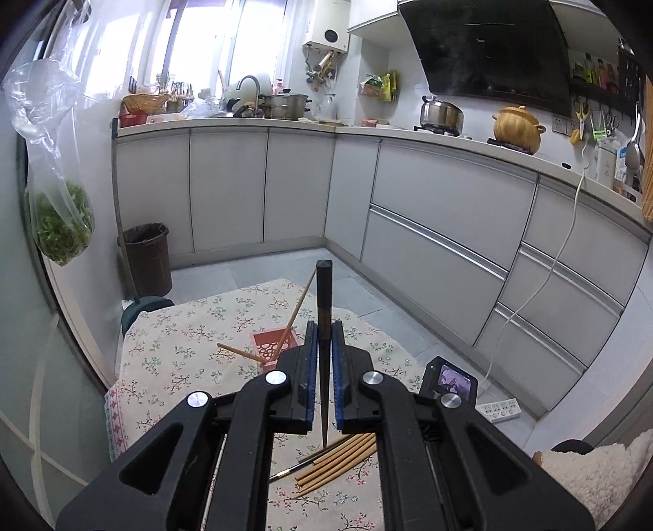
Compare the depth of the dark chopstick located at x=323, y=294 and the point at x=491, y=128. Which is farther?
=> the point at x=491, y=128
Compare the depth of the pink perforated holder located at x=272, y=345 and the point at x=234, y=145. Which is farther?
=> the point at x=234, y=145
Compare the depth of the point at x=175, y=224 and the thin dark-tipped stick located at x=299, y=465. Which is farther?
=> the point at x=175, y=224
